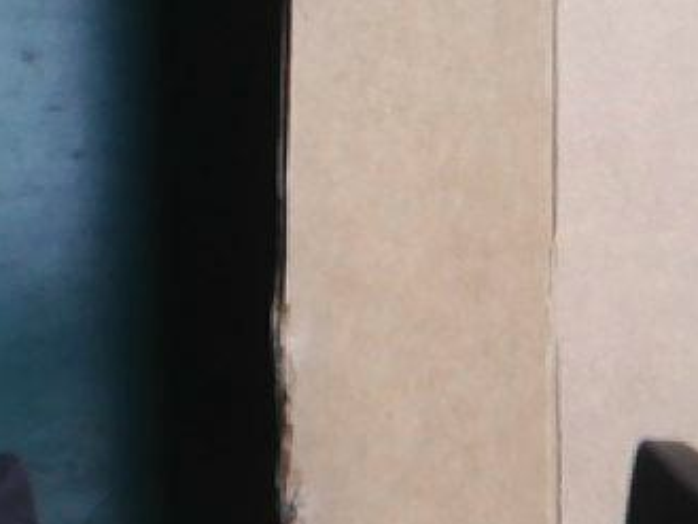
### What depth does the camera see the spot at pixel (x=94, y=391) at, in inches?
About 7.2 inches

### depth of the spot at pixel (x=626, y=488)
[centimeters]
About 25.2 centimeters

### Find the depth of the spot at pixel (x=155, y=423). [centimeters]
About 19.0 centimeters

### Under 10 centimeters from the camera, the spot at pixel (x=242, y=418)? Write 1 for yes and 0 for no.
0

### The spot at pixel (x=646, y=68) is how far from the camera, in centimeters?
About 24.5 centimeters

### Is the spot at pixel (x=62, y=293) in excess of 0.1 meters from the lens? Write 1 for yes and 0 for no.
1

